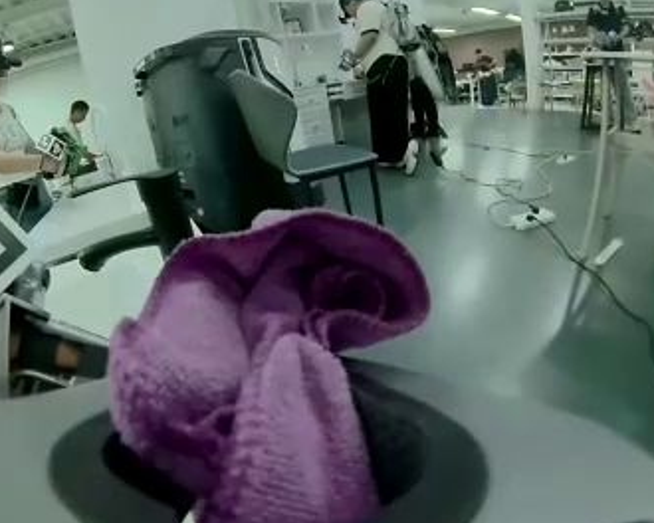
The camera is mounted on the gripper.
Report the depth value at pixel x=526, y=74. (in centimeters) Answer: Somewhere near 329.9 centimeters.
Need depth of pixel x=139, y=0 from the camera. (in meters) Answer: 1.069 meters, roughly.
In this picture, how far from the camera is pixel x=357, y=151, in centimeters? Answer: The camera is 116.9 centimeters from pixel x=357, y=151.
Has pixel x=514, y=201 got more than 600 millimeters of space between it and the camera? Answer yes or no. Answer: yes
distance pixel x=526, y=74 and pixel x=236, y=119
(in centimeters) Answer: Straight line: 428.1 centimeters.
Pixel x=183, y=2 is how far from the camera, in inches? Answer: The depth is 55.6 inches.
